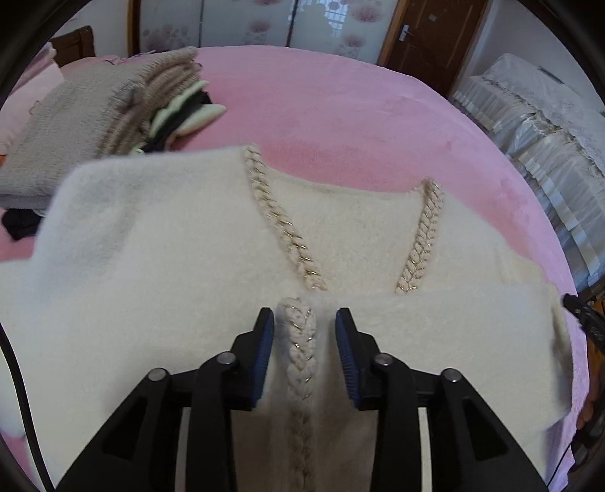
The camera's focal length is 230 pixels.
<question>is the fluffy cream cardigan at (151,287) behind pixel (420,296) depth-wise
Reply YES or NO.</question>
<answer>NO</answer>
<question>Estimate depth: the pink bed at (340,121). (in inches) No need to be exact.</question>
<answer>About 12 in from the camera.</answer>
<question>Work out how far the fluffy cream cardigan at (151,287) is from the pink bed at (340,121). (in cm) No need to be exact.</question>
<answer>32 cm</answer>
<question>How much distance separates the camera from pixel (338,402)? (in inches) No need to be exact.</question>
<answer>Maybe 4 in.</answer>
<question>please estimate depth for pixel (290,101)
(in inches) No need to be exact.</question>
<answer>The depth is 13 in.</answer>
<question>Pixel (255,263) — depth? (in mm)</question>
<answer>Depth: 138 mm.</answer>
